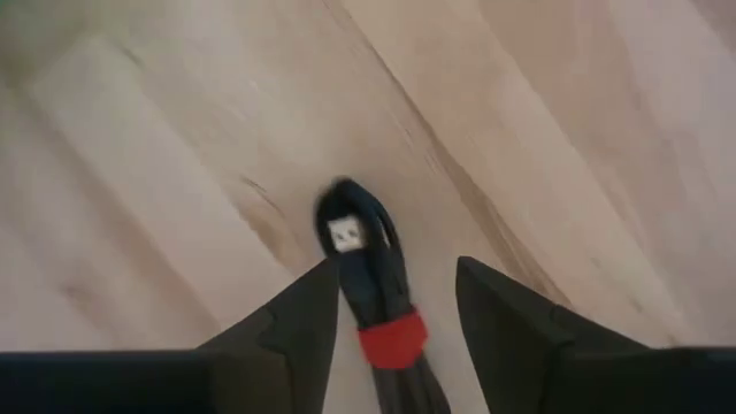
What depth would a depth sensor at the camera report for point column 334, row 166 (centimetres)? Digits only. -> 16.8
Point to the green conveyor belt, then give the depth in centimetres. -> No green conveyor belt visible
Find the bare table. Give the pixel, then the depth in centimetres. -> column 552, row 138, 16.6 centimeters
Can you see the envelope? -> No
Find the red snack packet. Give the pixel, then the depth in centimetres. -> Not in view
